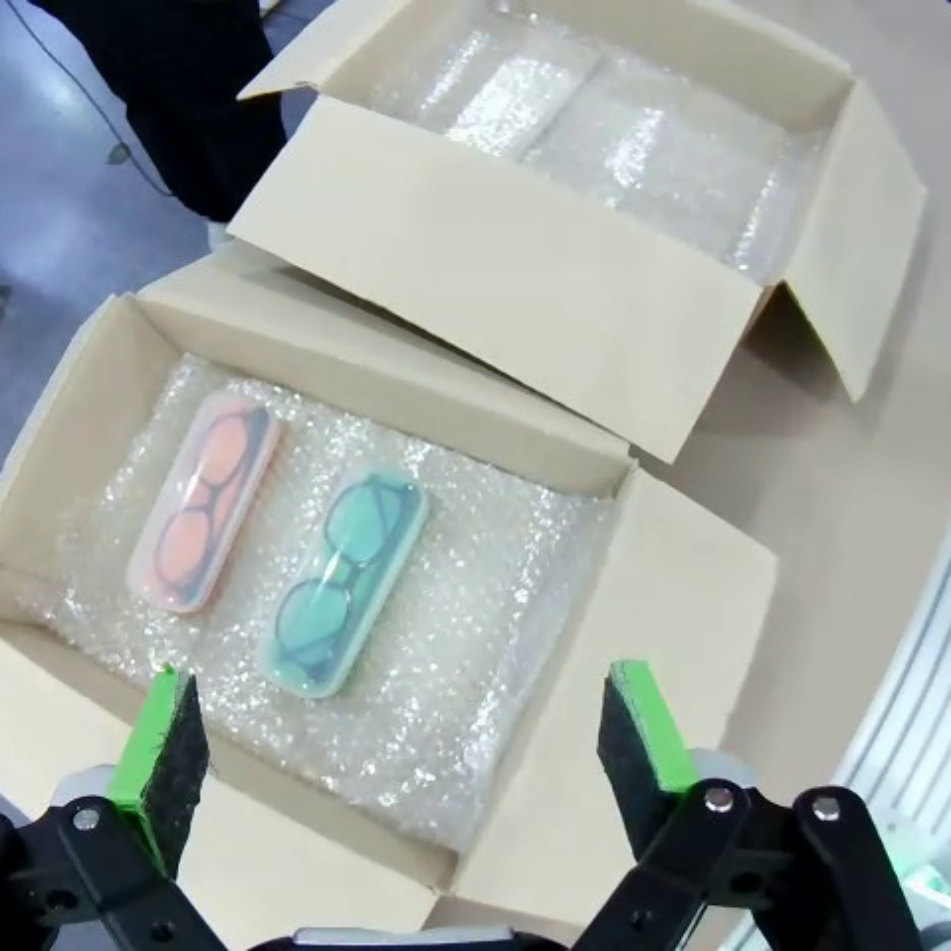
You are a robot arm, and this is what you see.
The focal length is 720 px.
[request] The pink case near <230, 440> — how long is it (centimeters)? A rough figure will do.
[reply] 17
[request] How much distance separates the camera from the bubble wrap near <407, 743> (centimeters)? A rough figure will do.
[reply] 45
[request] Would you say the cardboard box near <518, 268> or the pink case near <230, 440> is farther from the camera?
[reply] pink case
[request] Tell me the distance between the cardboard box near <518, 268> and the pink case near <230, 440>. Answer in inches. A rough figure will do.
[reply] 10
